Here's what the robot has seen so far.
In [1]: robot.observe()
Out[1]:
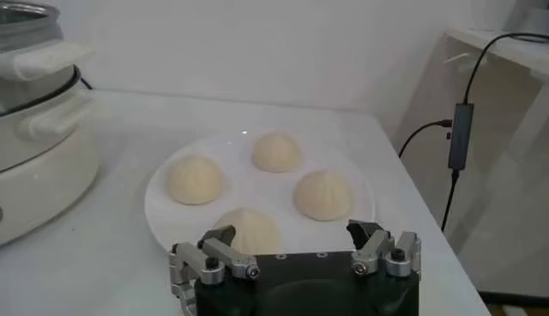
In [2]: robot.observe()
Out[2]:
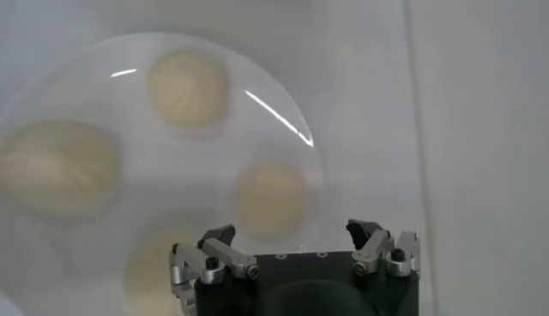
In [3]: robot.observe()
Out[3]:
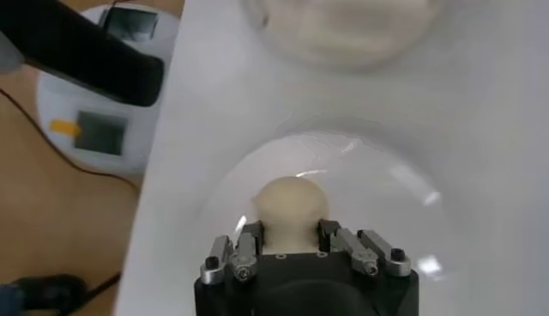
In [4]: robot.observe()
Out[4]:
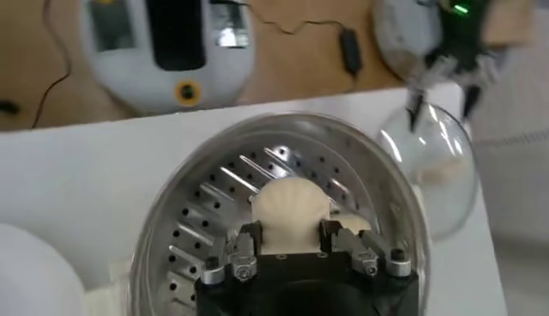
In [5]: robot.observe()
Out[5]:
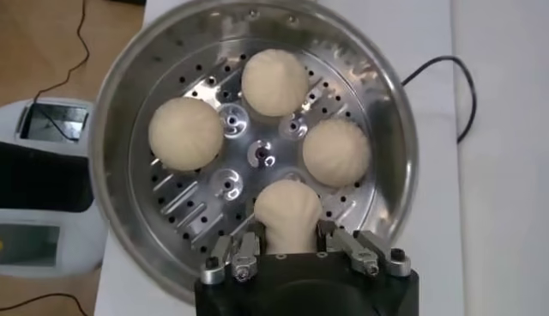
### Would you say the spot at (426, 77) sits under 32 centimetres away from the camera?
no

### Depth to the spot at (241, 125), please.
33.2 centimetres

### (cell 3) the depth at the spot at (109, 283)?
104.3 centimetres

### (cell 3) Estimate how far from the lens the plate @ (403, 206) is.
35.3 centimetres

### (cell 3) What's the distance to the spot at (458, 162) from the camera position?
37.6 centimetres

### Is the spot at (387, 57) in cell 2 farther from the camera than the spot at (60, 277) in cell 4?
yes

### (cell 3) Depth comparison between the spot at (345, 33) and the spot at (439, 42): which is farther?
the spot at (439, 42)

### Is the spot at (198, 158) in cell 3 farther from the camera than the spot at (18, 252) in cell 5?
no

